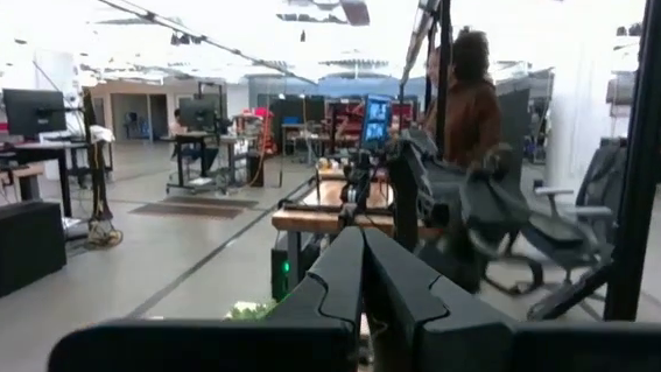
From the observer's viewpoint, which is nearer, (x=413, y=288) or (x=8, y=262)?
(x=413, y=288)

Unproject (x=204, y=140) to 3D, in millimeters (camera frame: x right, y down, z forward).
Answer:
(-1865, -675, 5600)

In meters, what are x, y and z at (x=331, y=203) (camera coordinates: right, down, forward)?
(0.007, 0.090, 1.963)

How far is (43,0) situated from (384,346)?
613.3 cm

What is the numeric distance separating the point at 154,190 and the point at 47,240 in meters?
2.716

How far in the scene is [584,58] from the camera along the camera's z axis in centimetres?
420.4

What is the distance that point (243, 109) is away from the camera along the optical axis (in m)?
5.601

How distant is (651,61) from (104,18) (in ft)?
19.574

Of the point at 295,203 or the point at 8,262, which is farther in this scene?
the point at 8,262

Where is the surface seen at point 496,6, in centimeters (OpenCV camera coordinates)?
(206.6, -223.9, 462.5)

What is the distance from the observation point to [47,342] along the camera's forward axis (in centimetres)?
212.6

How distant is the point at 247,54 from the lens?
17.336 ft

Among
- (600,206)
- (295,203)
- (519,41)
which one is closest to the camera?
(295,203)

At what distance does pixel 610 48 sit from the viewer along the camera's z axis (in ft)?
13.220

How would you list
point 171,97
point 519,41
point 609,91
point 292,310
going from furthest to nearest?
point 171,97, point 519,41, point 609,91, point 292,310

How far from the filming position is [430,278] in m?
0.073

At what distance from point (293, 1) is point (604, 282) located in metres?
5.080

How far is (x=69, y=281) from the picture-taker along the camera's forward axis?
283.5cm

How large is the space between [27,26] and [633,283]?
6.271 m

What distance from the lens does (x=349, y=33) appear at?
5.147 metres

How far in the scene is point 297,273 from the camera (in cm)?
196.6

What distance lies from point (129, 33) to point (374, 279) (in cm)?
610.9

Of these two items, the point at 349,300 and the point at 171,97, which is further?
the point at 171,97
